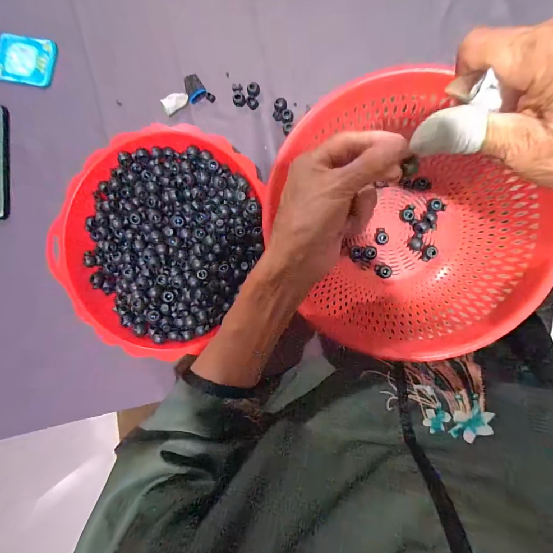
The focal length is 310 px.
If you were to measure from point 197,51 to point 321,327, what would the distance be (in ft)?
1.275

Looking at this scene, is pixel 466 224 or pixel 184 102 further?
pixel 184 102

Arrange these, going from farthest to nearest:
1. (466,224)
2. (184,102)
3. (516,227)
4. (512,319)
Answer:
(184,102), (466,224), (516,227), (512,319)

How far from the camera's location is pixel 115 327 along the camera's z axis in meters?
0.351

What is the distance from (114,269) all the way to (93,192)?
91 mm

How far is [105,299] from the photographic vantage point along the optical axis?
368 millimetres

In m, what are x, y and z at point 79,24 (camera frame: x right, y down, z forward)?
(-0.263, -0.337, 0.417)

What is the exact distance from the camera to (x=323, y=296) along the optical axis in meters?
0.339

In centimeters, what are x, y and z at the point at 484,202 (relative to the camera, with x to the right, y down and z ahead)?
(22.1, -7.8, 33.1)

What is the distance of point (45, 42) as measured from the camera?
436 mm

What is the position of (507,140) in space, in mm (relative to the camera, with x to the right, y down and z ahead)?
(108, -64, 146)

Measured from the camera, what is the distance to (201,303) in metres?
0.351

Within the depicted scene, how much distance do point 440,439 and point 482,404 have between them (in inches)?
2.00

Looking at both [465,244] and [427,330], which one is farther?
[465,244]

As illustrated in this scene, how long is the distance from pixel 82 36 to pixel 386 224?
0.470m

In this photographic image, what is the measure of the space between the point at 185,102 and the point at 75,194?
0.181 metres

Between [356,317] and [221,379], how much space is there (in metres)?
0.161

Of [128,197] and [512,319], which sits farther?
[128,197]

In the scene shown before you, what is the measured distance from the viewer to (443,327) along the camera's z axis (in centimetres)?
30.6

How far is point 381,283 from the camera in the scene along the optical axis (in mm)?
376

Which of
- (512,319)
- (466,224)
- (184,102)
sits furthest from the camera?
(184,102)

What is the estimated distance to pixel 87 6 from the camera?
0.415 metres

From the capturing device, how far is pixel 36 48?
1.423ft
